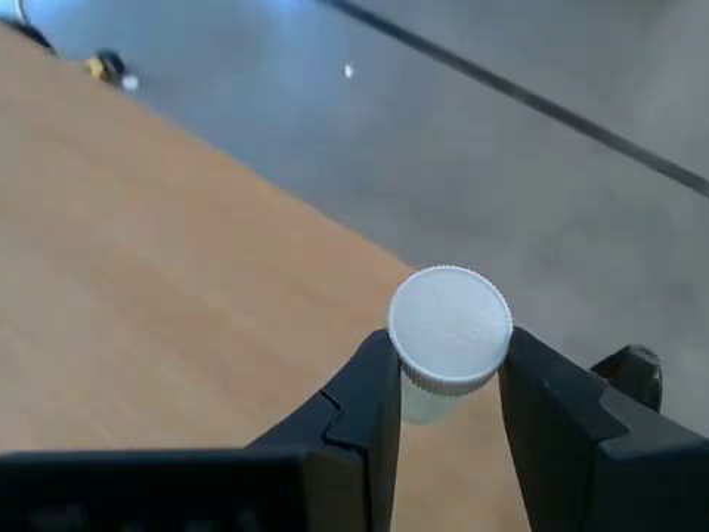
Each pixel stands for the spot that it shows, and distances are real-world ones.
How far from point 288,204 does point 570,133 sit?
1514mm

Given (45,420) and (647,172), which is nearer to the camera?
(45,420)

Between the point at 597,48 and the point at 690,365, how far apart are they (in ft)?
3.967

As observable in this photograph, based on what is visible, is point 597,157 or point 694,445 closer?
point 694,445

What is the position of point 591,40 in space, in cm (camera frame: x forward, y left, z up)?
(170.1, -88.9, 84.8)

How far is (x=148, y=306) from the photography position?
0.196m

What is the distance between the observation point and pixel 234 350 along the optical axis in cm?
18.9

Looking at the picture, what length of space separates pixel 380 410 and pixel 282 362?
0.122m

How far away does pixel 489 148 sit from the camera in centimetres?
143.7

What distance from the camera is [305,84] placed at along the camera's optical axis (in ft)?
5.007

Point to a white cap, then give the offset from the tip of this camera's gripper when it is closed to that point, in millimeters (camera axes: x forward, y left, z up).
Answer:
[451,325], offset (-12, 3, 6)

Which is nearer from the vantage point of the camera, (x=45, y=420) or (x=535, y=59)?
(x=45, y=420)

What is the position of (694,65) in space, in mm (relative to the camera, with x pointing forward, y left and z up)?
(1665, -1284, 759)

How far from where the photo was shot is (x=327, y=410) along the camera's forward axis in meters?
0.069

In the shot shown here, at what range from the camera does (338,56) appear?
5.237 ft

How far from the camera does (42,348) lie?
0.188m

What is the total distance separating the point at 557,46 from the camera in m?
1.673

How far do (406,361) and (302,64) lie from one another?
163.4 centimetres
